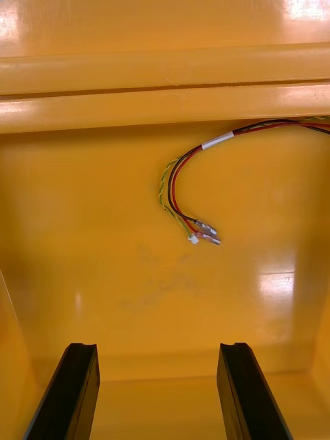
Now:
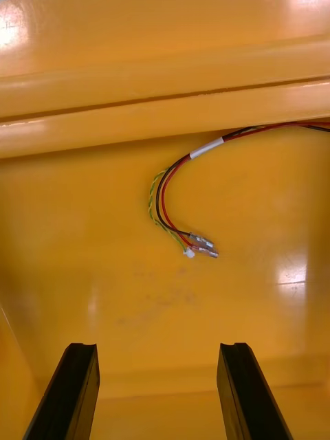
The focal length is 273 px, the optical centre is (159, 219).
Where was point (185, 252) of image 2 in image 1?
[190, 238]
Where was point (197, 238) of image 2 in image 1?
[203, 225]
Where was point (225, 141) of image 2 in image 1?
[234, 135]
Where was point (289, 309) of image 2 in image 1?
[280, 297]
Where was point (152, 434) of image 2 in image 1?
[146, 415]
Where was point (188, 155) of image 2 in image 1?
[199, 146]
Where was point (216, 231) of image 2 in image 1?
[219, 219]
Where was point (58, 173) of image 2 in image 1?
[77, 155]
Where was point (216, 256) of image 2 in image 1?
[218, 243]
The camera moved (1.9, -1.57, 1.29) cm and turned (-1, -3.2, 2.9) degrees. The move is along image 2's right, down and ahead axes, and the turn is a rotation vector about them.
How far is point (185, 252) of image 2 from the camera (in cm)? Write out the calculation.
Match in image 1: (190, 238)
Lens distortion: small
Without the rotation = (190, 238) rotated by (1, 3.2, -2.9) degrees = (206, 231)
Disparity in x = 206 − 185 = 21 px
Pixels from centre = 206 − 159 = 47 px
Depth = (focal length × move right − pixels from centre × move ahead) ÷ disparity = (273 × 1.9 − 47 × 1.29) ÷ 21 = (518.7 − 60.63) ÷ 21 = 458.07 ÷ 21 = 21.8 cm
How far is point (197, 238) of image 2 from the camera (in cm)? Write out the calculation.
Match in image 1: (203, 225)
Lens distortion: small
Without the rotation = (203, 225) rotated by (1, 3.2, -2.9) degrees = (219, 218)
Disparity in x = 219 − 197 = 22 px
Pixels from centre = 219 − 159 = 60 px
Depth = (focal length × move right − pixels from centre × move ahead) ÷ disparity = (273 × 1.9 − 60 × 1.29) ÷ 22 = (518.7 − 77.4) ÷ 22 = 441.3 ÷ 22 = 20.1 cm
